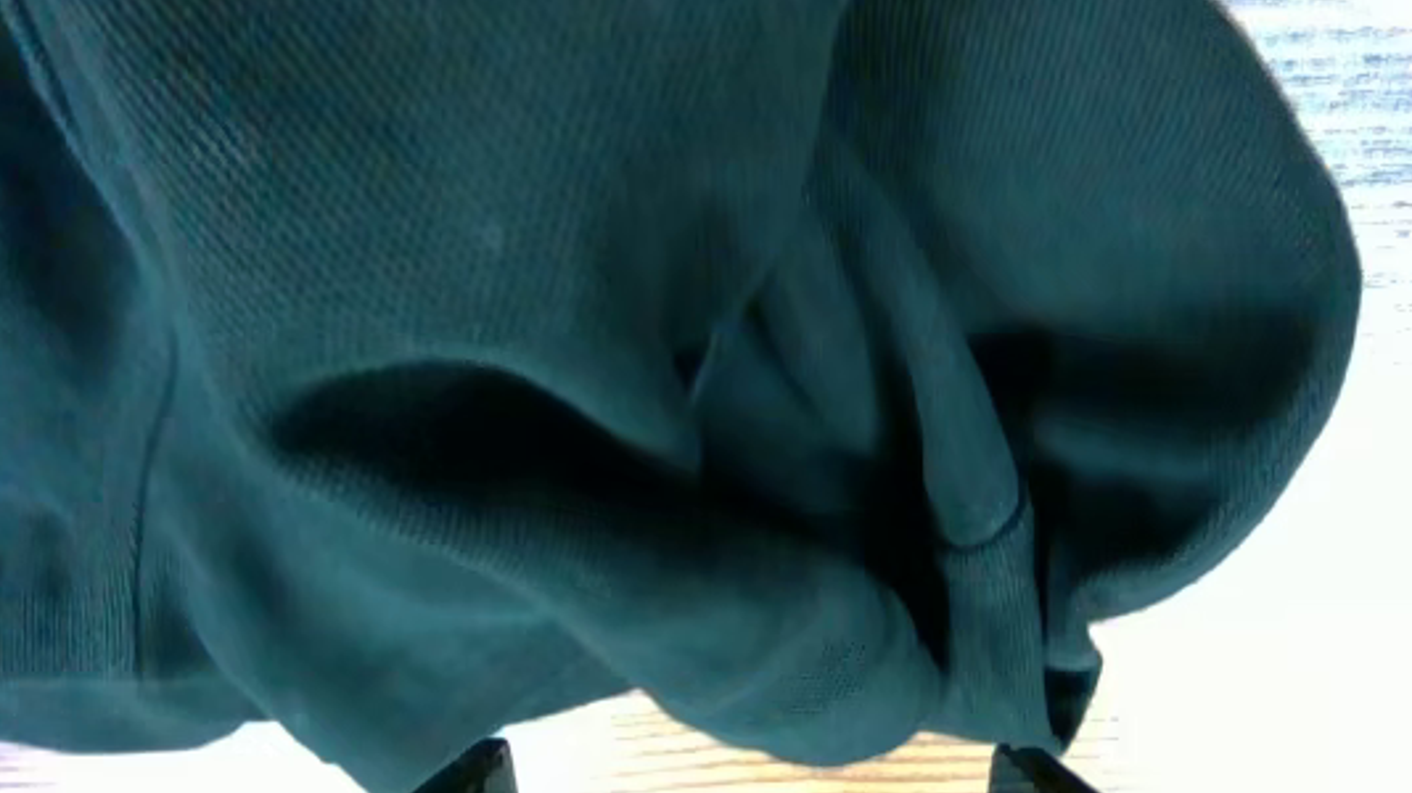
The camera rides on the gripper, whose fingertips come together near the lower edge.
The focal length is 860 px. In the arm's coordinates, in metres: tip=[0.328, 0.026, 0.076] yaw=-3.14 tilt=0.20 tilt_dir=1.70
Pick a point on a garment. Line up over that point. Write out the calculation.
Garment: at (842, 334)
Going straight down, the gripper lands at: (763, 455)
Gap right in the picture: about 0.013 m
Gap up in the picture: about 0.020 m
Picture right, in the arm's axes = (cos(yaw), sin(yaw)) = (cos(-3.14), sin(-3.14)) = (-1.000, -0.002)
Picture up, in the arm's axes = (-sin(yaw), cos(yaw)) = (0.002, -1.000)
Move = gap right * picture right + gap up * picture up = 0.013 * (-1.000, -0.002) + 0.020 * (0.002, -1.000) = (-0.013, -0.020) m
Goal = tip + move = (0.328, 0.026) + (-0.013, -0.020) = (0.315, 0.006) m
Distance to move = sqrt((-0.013)^2 + (-0.020)^2) = 0.024 m
Lined up before the move (within 0.02 m)? 0.024 >= 0.02, so no
